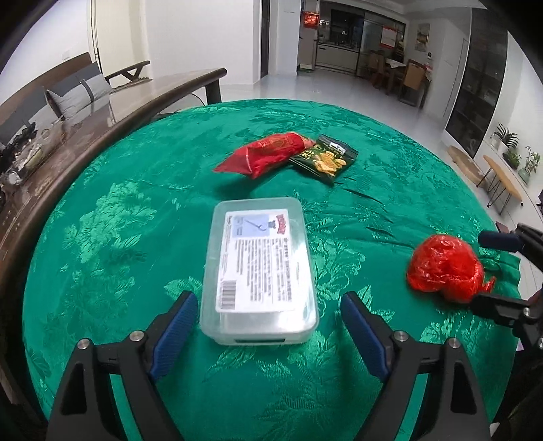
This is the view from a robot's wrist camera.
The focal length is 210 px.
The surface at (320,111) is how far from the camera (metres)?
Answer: 0.347 metres
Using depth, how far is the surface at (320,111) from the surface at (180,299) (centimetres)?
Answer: 40.0 centimetres
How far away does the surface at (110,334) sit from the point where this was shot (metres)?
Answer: 0.106 metres
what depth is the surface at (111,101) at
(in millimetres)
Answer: 483 millimetres
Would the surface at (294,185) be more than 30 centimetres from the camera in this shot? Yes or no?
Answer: no
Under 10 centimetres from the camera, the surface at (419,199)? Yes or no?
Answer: no
